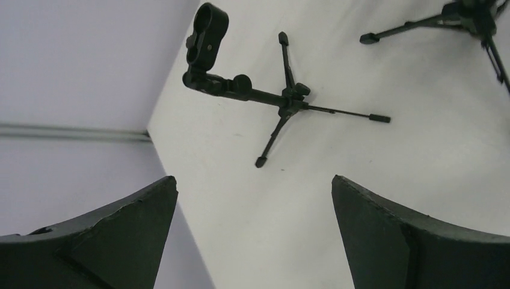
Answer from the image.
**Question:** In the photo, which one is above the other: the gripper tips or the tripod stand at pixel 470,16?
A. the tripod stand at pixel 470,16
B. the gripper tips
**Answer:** A

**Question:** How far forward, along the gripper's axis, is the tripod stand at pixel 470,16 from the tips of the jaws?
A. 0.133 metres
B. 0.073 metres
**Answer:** A

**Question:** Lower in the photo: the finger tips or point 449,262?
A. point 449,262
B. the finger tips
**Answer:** A

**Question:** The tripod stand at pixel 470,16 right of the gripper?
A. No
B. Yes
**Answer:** B

